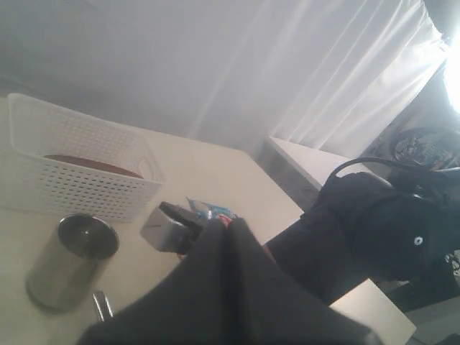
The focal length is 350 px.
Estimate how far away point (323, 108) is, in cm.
186.6
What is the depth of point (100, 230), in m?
0.395
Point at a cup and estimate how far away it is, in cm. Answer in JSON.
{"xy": [72, 259], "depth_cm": 33.5}
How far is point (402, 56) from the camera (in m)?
1.980
